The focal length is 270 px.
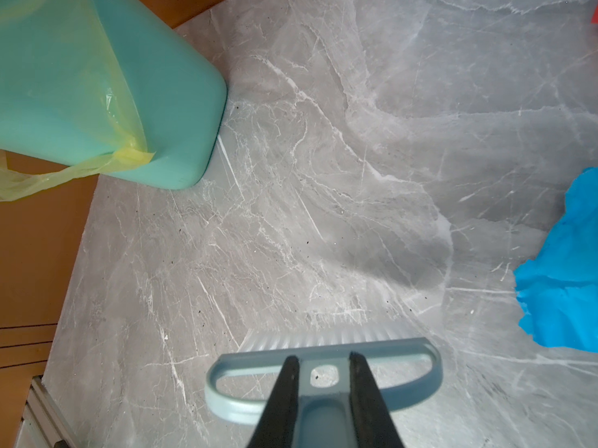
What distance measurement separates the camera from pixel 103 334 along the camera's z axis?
49.8 cm

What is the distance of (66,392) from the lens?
1.788 feet

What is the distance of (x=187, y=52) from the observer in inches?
13.92

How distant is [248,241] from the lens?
1.071 feet

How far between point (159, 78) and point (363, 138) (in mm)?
245

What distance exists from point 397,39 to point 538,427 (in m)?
0.301

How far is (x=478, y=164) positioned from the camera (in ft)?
0.631

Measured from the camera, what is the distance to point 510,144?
0.182 meters

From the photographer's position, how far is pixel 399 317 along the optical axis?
21.0 cm

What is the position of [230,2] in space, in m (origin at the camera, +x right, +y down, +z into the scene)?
(-0.111, -0.346, 0.455)

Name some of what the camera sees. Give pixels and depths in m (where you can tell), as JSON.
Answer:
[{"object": "brush", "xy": [408, 353]}, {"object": "bright blue scrap", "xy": [577, 273], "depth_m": 0.148}]

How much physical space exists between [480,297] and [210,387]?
0.172m

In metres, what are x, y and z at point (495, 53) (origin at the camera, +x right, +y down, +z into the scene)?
(0.155, -0.126, 0.197)

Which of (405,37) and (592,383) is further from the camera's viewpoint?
(405,37)

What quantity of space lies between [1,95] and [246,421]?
0.298 metres

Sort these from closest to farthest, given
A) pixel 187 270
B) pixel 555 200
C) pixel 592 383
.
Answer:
pixel 592 383
pixel 555 200
pixel 187 270

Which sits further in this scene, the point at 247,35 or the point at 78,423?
the point at 78,423

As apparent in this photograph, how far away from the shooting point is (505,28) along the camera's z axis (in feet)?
0.640
